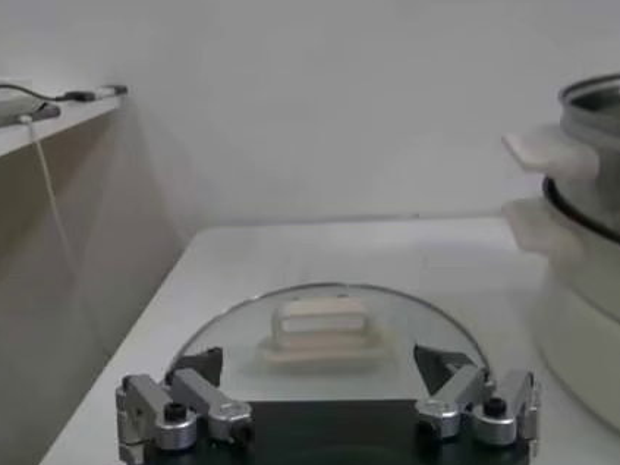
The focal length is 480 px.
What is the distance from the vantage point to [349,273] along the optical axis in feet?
1.921

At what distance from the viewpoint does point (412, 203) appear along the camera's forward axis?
71.6cm

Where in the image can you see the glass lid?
(327, 327)

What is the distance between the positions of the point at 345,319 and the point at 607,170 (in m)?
0.217

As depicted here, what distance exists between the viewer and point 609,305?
0.324m

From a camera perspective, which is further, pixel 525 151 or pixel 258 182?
pixel 258 182

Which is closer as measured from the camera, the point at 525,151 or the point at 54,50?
the point at 525,151

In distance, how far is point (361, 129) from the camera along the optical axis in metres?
0.682

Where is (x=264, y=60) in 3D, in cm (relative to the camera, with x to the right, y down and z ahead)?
(-6.3, -23.3, 65.8)

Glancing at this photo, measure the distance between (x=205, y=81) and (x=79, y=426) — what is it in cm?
47.2

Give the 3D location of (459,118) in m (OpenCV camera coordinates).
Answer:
(0.203, -0.155, 0.664)

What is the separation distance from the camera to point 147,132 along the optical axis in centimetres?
71.1

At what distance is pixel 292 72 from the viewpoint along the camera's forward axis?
660 mm

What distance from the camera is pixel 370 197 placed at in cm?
71.8

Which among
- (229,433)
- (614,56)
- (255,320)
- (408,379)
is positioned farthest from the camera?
(614,56)

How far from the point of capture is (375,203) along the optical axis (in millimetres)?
721

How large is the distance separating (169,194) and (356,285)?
1.159 ft

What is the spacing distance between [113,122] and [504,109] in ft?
1.827
